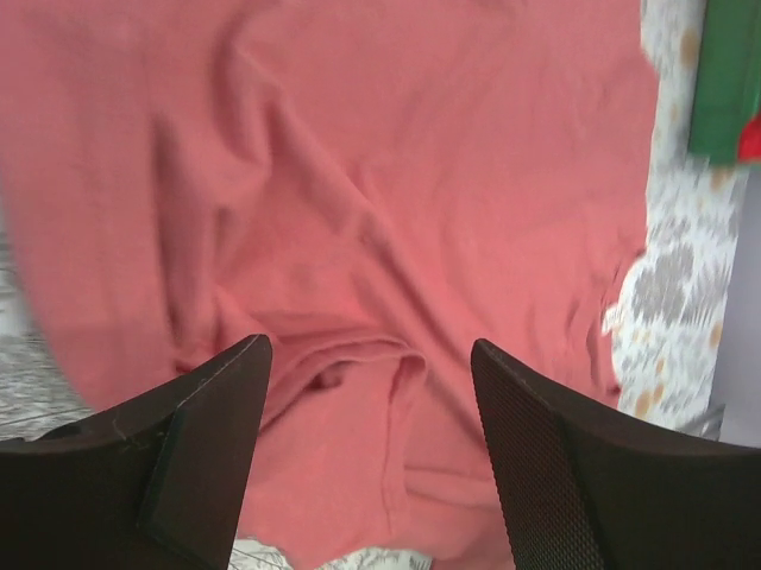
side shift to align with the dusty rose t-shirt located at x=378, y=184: Right: 5 millimetres.
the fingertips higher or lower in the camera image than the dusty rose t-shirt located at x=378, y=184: Lower.
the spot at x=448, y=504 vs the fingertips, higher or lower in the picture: Lower.
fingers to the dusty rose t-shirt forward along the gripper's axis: 147 millimetres.
